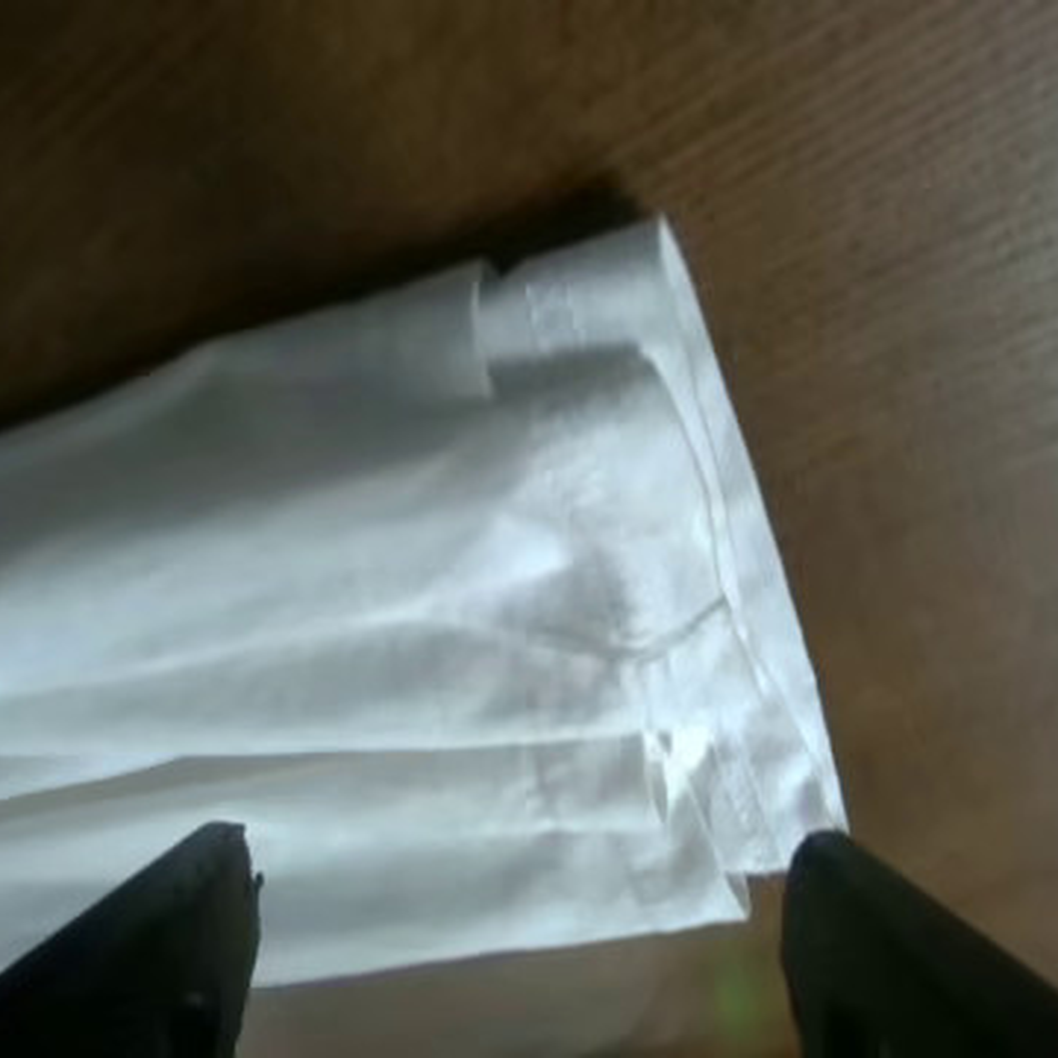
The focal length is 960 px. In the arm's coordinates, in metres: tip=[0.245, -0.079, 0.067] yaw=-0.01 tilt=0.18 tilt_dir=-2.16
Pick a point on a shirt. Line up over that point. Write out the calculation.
Shirt: at (324, 621)
Going straight down, the gripper lands at: (557, 547)
Gap right in the image ≈ -0.038 m
Gap up in the image ≈ -0.017 m
Image right, in the arm's axes = (cos(yaw), sin(yaw)) = (cos(-0.01), sin(-0.01)) = (1.000, -0.010)
Image up, in the arm's axes = (-sin(yaw), cos(yaw)) = (0.010, 1.000)
Move = gap right × image right + gap up × image up = -0.038 × (1.000, -0.010) + (-0.017) × (0.010, 1.000) = (-0.038, -0.017) m
Target = tip + move = (0.245, -0.079) + (-0.038, -0.017) = (0.207, -0.096) m
Length of the move = √((-0.038)² + (-0.017)²) = 0.042 m
Lined up already (within 0.02 m)? 0.042 ≥ 0.02, so no
